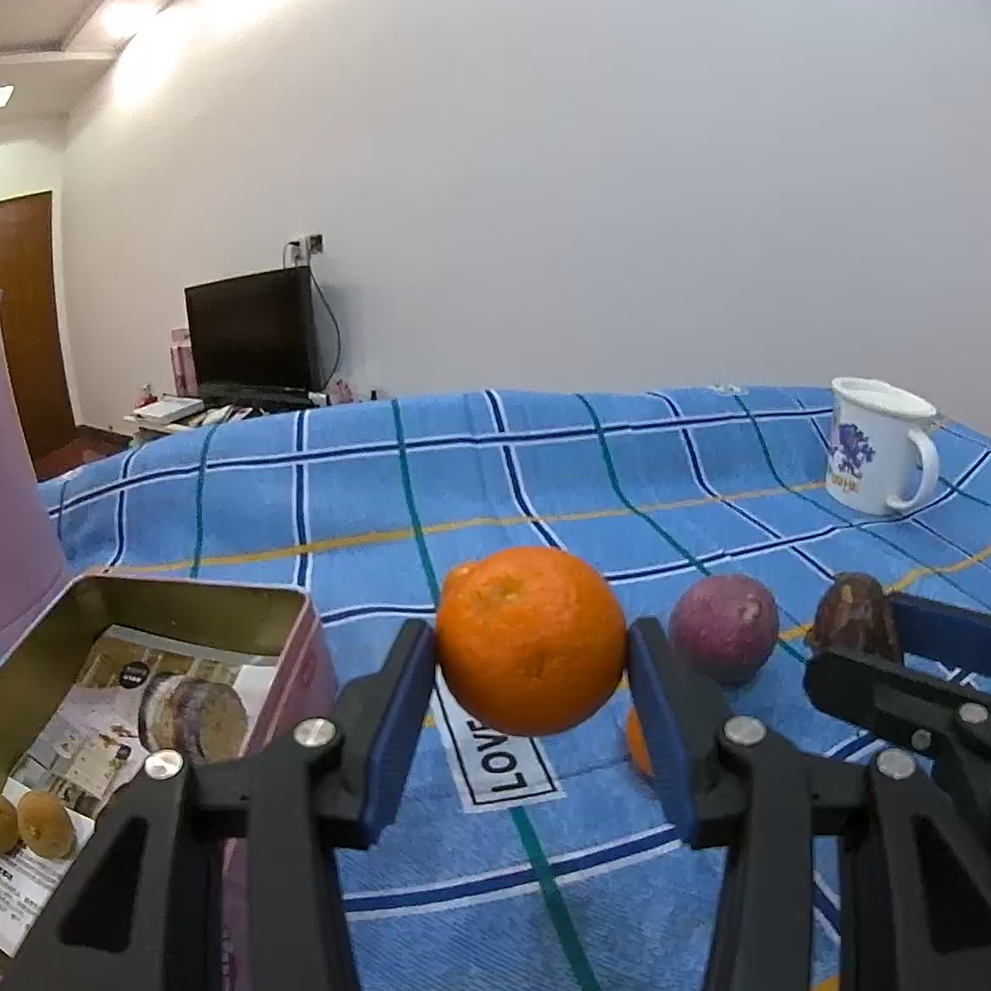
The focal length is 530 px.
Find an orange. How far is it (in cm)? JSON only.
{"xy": [528, 623], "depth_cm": 10.9}
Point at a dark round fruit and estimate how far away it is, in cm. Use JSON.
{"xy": [724, 623], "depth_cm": 19.9}
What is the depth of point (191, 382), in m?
1.956
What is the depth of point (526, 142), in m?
1.206
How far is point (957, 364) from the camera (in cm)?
99.0
